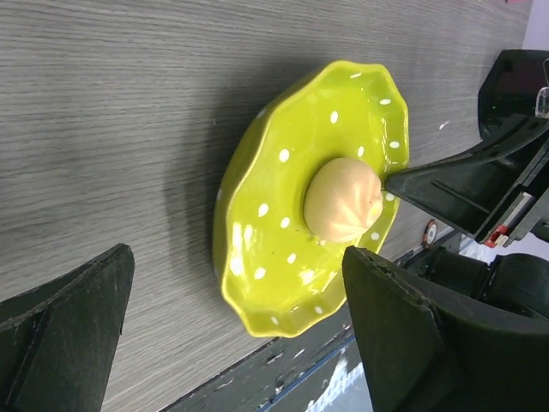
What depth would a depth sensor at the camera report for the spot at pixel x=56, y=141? 6 in.
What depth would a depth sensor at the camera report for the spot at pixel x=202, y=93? 8 in.
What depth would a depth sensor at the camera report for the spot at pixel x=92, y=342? 4 in.
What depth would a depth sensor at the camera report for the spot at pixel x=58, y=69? 6 in.
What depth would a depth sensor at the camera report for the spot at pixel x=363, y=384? 18 in.
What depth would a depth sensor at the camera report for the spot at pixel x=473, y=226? 12 in.
